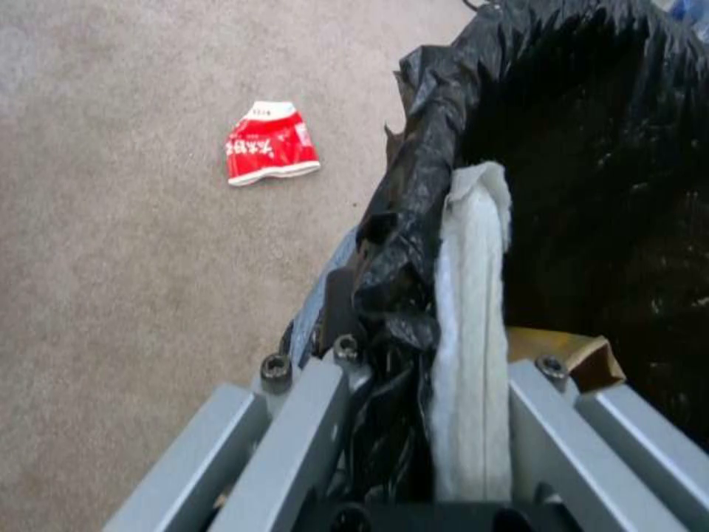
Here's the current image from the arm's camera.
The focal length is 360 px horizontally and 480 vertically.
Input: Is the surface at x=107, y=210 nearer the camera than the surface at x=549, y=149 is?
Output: No.
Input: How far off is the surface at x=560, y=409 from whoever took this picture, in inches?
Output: The surface at x=560, y=409 sits about 3.2in away.
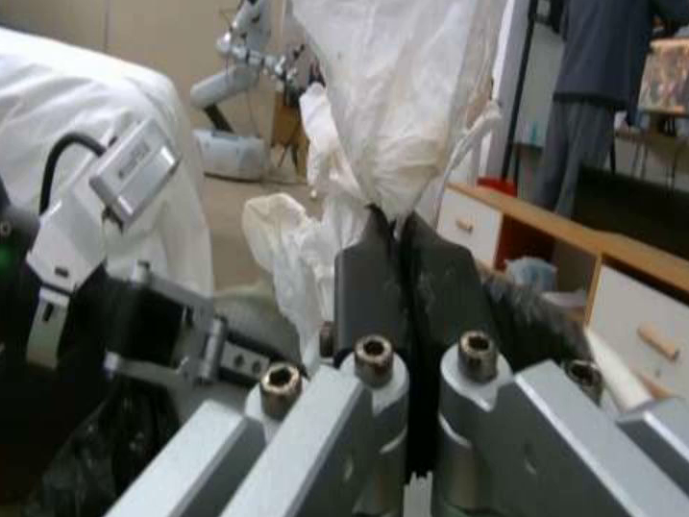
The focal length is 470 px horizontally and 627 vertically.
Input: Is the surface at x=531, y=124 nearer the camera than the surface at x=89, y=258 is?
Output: No.
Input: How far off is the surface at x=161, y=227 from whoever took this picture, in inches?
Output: The surface at x=161, y=227 sits about 26.4in away.
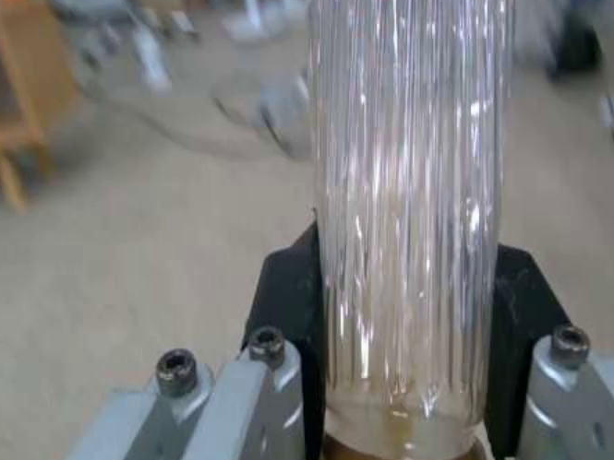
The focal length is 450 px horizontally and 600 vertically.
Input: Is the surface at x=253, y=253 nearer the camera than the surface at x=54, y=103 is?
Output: Yes.
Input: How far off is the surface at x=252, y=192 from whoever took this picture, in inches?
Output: The surface at x=252, y=192 sits about 53.5in away.
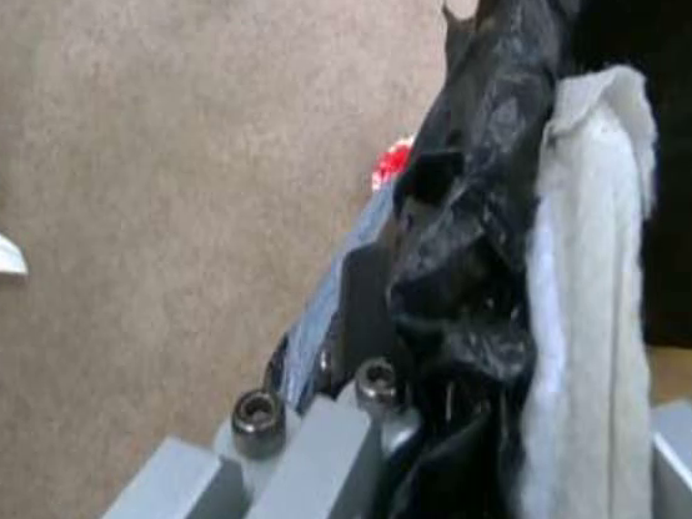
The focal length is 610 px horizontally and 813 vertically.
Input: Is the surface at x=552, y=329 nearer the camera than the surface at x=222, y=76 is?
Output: Yes.
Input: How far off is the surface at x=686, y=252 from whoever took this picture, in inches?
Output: The surface at x=686, y=252 sits about 7.9in away.
